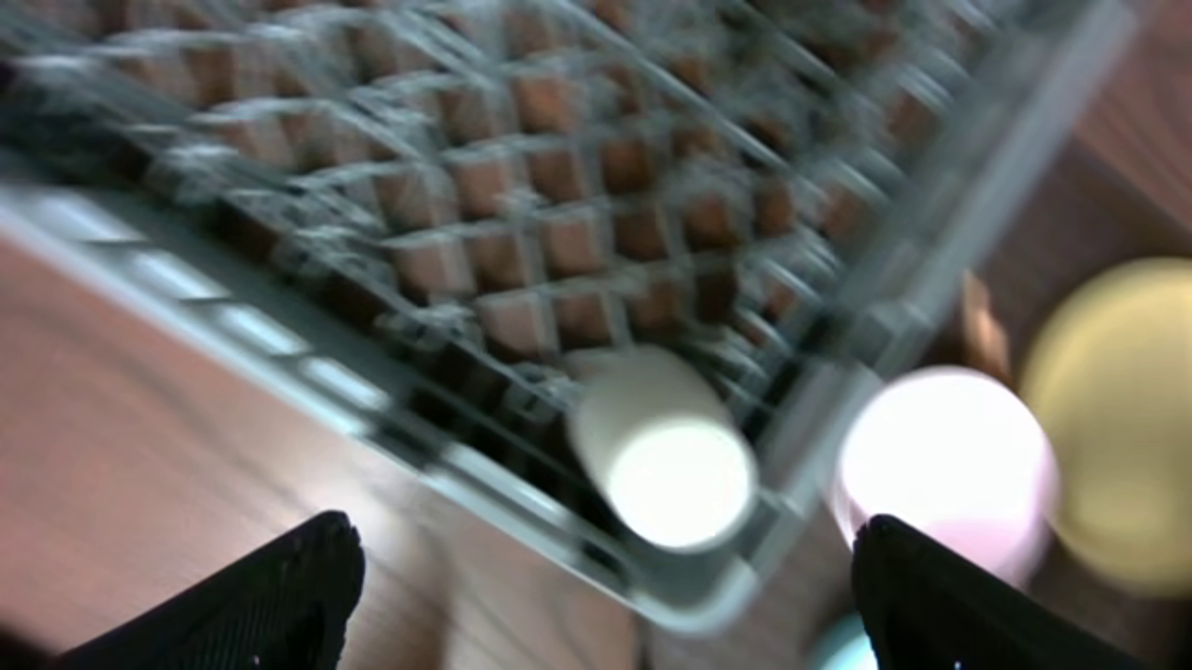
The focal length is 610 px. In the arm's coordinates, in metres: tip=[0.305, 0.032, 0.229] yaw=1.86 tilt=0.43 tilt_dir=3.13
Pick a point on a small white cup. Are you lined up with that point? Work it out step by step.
Small white cup: at (660, 447)
Spot straight below the gripper: (538, 381)
Offset right in the picture ≈ 0.044 m
Offset up in the picture ≈ -0.015 m
Picture right, in the arm's axes = (cos(yaw), sin(yaw)) = (cos(1.86), sin(1.86)) = (-0.285, 0.958)
Picture up, in the arm's axes = (-sin(yaw), cos(yaw)) = (-0.958, -0.285)
Move = offset right × picture right + offset up × picture up = 0.044 × (-0.285, 0.958) + (-0.015) × (-0.958, -0.285) = (0.002, 0.046) m
New position = tip + move = (0.305, 0.032) + (0.002, 0.046) = (0.307, 0.078) m
Distance to move = √(0.002² + 0.046²) = 0.046 m
Lined up (within 0.02 m)? 0.046 ≥ 0.02, so no
